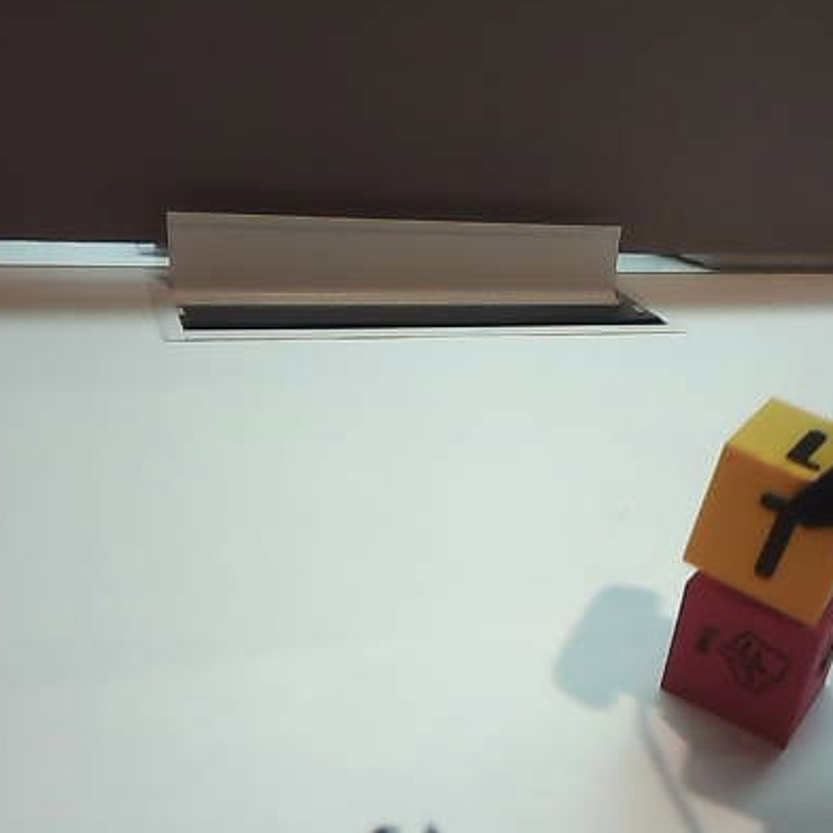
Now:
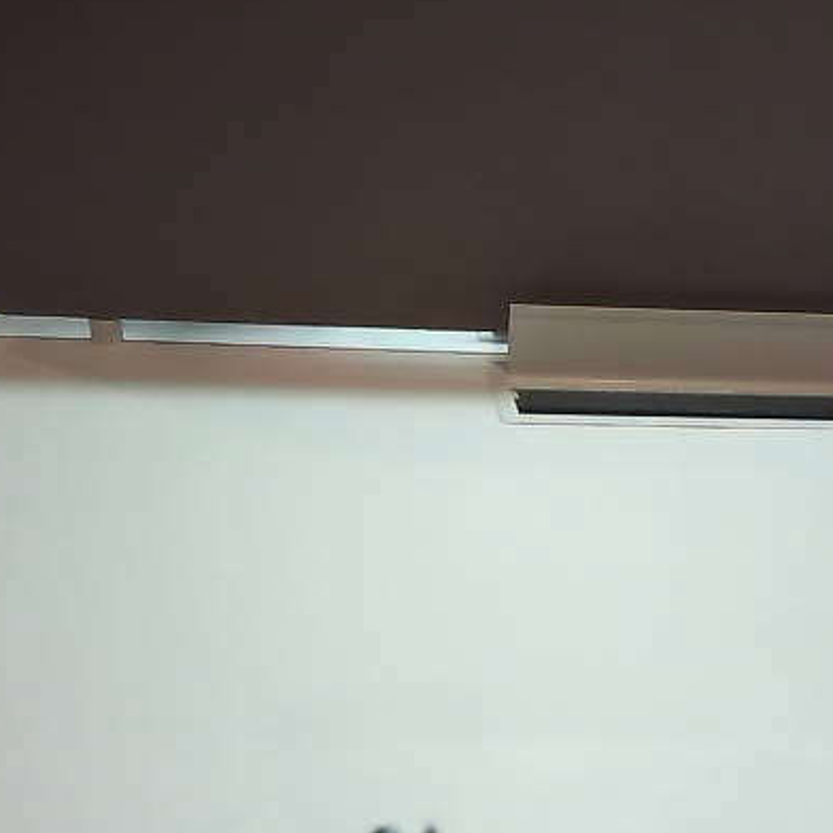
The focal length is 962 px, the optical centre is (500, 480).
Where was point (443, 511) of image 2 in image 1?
[90, 438]
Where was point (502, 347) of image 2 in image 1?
[163, 260]
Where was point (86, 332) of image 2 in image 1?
out of view
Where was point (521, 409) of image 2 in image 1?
[186, 325]
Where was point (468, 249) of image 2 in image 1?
[109, 150]
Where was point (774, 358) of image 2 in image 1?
[448, 267]
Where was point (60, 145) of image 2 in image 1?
out of view
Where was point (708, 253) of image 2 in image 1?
[375, 160]
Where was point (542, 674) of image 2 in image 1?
[204, 598]
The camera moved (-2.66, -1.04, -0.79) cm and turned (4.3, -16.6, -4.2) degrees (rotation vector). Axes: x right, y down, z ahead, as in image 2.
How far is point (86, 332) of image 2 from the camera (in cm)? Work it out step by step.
Match in image 1: out of view, so can't triangulate
Depth by eye ≈ 79.4 cm
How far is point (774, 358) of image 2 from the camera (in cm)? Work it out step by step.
Match in image 1: (448, 267)
Lens distortion: small
Without the rotation = (448, 267) rotated by (-4.3, 16.6, 4.2) degrees = (743, 344)
Disparity in x = 743 - 774 = -31 px
Pixels from centre = 743 - 500 = 243 px
Depth = (focal length · move right - pixels from centre · move ahead) / disparity = (962 · (-2.66) - 243 · (-0.79)) / (-31) = (-2558.92 - (-191.97)) / (-31) = -2366.95 / (-31) = 76.4 cm
